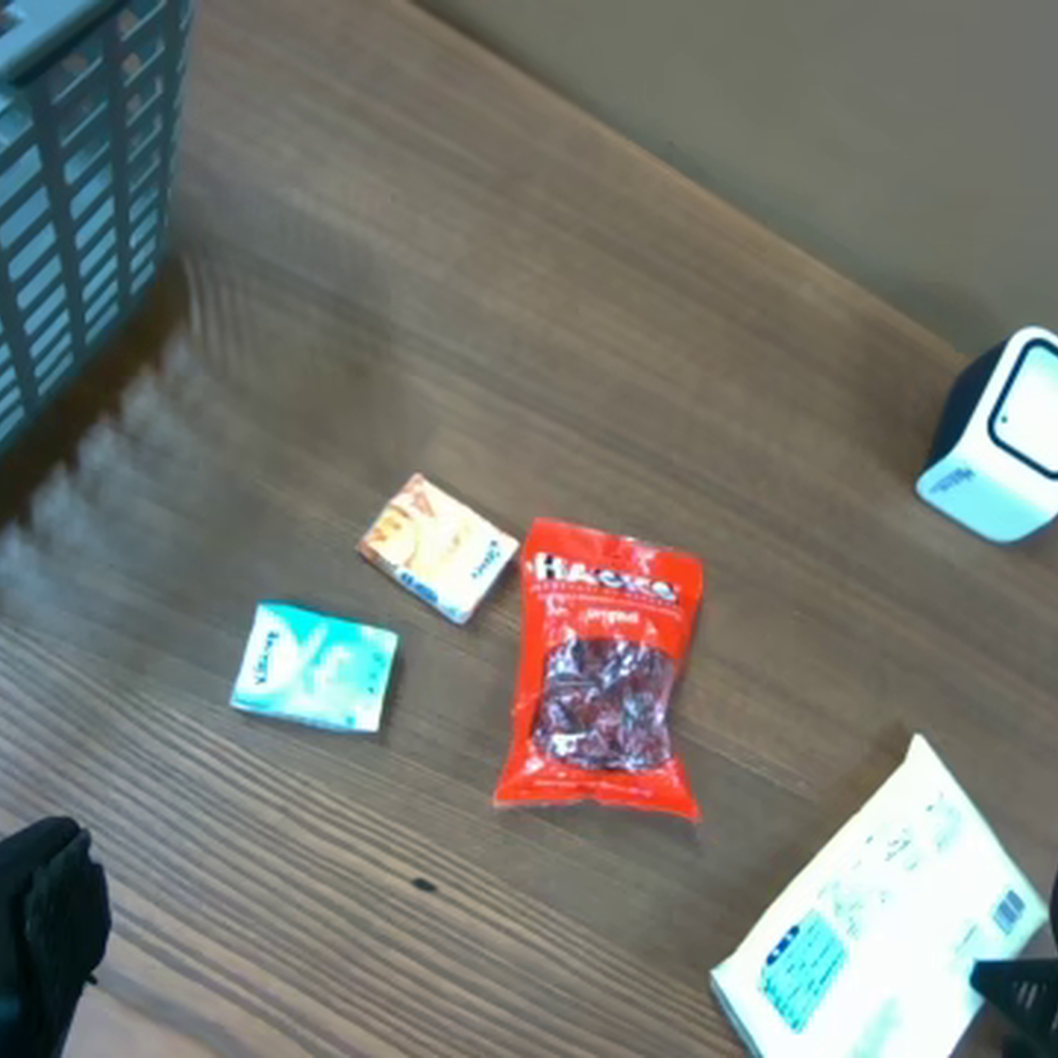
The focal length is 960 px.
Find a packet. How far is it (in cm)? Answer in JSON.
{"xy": [609, 586], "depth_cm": 55.1}
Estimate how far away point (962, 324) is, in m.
0.730
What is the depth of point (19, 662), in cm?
46.4
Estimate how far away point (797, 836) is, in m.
0.565
